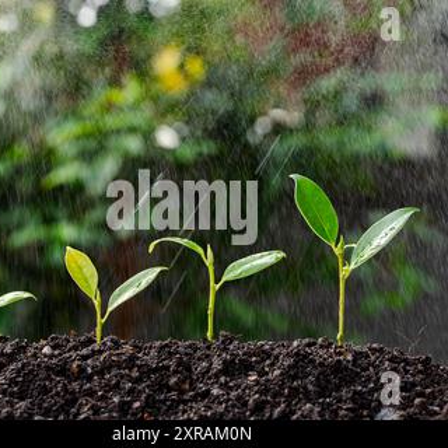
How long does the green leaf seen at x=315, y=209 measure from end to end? About 5.0 cm
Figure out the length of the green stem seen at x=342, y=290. About 6.4 cm
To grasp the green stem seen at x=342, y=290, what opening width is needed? About 0.3 cm
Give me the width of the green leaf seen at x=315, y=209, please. About 1.9 cm
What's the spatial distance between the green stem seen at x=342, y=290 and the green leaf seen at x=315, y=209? About 5.3 cm
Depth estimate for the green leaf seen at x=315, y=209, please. About 84.0 cm
